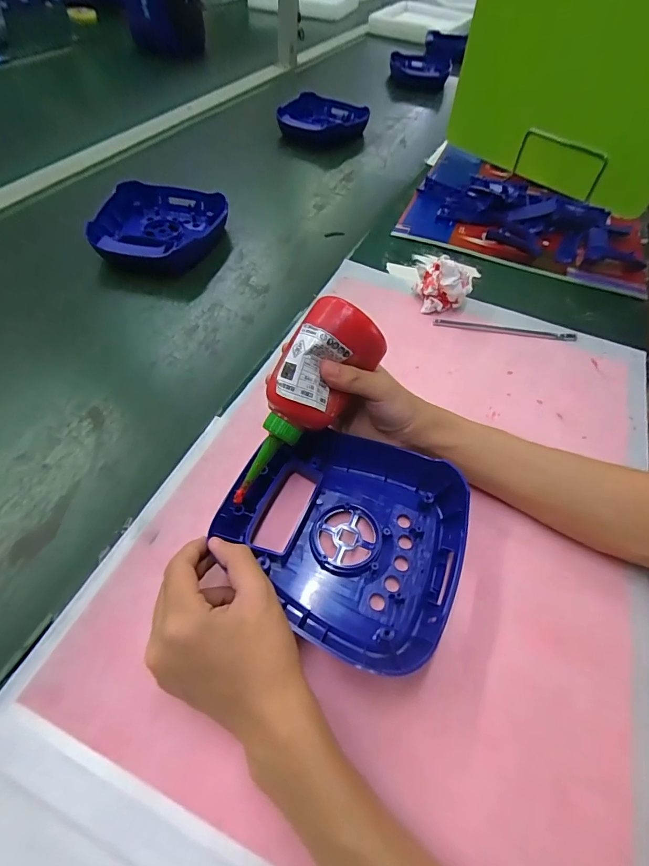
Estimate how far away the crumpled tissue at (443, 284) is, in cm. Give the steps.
Edge pixels: (417, 276), (480, 276)
Actual size ≈ 8.0 cm
Size in pixels = 480 - 417 = 63 px
Focal length ≈ 410 px
Distance = focal length · actual size / size in pixels = 410 · 8.0 / 63 = 52.1 cm
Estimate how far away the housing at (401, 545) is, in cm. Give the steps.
Edge pixels: (214, 515), (457, 587)
Actual size ≈ 20.1 cm
Size in pixels = √((457 - 214)² + (587 - 515)²) = 253 px
Distance = focal length · actual size / size in pixels = 410 · 20.1 / 253 = 32.6 cm
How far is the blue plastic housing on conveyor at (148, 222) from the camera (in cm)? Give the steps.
Edge pixels: (88, 221), (219, 239)
Actual size ≈ 18.6 cm
Size in pixels = √((219 - 88)² + (239 - 221)²) = 132 px
Distance = focal length · actual size / size in pixels = 410 · 18.6 / 132 = 57.8 cm
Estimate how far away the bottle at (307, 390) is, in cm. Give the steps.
Edge pixels: (370, 318), (233, 502)
Actual size ≈ 17.5 cm
Size in pixels = √((370 - 233)² + (502 - 318)²) = 229 px
Distance = focal length · actual size / size in pixels = 410 · 17.5 / 229 = 31.3 cm
